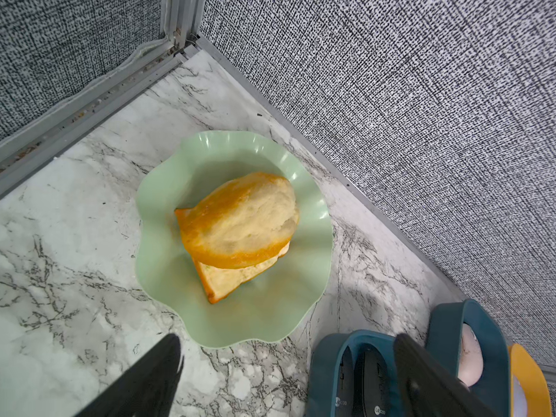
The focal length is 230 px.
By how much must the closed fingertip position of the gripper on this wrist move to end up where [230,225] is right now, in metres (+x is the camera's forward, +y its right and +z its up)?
(0.130, -0.047, 0.036)

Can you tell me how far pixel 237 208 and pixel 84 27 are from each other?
0.27m

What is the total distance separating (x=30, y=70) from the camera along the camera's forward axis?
25.0cm

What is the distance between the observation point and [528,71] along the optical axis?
0.26 meters

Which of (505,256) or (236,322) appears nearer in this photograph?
(236,322)

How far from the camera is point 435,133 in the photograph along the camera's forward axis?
1.150ft

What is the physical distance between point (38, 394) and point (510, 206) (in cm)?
62.2

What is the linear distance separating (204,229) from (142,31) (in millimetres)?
324

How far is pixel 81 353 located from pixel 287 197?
237mm

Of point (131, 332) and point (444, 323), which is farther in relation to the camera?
point (444, 323)

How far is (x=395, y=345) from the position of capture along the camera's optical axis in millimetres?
90

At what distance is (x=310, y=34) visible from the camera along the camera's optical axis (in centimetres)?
33.4

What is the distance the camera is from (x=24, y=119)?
0.28m

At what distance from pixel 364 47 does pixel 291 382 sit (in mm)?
423

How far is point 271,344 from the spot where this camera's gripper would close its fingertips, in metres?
0.23

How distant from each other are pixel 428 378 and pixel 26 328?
29.1 centimetres

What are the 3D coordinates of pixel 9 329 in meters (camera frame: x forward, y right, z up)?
(0.194, -0.220, -0.093)

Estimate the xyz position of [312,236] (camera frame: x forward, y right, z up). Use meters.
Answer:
(0.315, 0.047, -0.035)

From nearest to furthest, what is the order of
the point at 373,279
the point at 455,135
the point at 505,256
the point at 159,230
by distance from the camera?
1. the point at 159,230
2. the point at 455,135
3. the point at 373,279
4. the point at 505,256

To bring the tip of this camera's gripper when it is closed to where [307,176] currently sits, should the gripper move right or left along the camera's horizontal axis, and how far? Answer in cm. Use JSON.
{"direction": "right", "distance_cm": 3.9}

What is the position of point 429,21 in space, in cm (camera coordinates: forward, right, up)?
(27.0, 17.6, 20.3)

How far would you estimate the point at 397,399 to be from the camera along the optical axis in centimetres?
32.2

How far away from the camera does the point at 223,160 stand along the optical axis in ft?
0.93

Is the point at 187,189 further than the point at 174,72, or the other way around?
the point at 174,72

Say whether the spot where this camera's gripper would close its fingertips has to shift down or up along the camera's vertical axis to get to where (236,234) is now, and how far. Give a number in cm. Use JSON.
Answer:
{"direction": "up", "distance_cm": 2.8}

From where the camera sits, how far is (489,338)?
449 millimetres

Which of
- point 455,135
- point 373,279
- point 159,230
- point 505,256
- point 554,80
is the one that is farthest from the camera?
point 505,256
